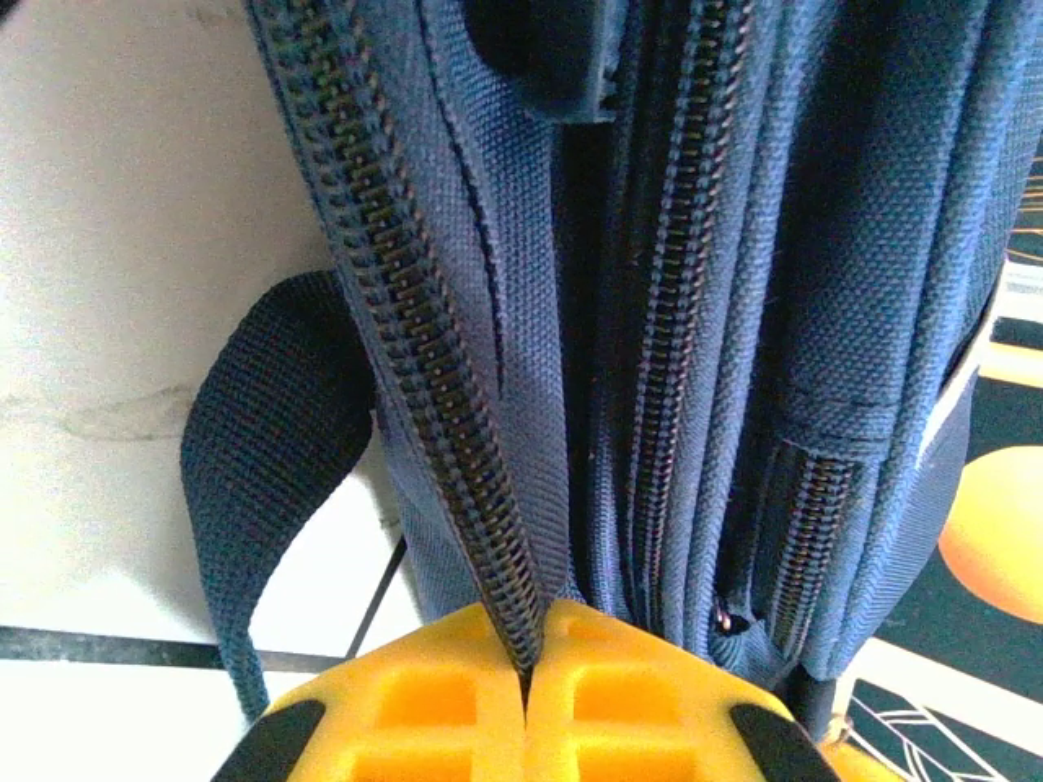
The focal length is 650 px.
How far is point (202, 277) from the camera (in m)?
0.083
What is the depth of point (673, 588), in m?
0.103
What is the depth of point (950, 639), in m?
0.618
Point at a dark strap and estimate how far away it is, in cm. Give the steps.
Position in the image: (269, 426)
Edges: (181, 455), (317, 508)
Size in the image = √((317 - 181)² + (508 - 455)²) = 146 px
Actual size ≈ 1.8 cm
Distance = focal length × actual size / size in the image = 650 × 1.8 / 146 = 8.0 cm
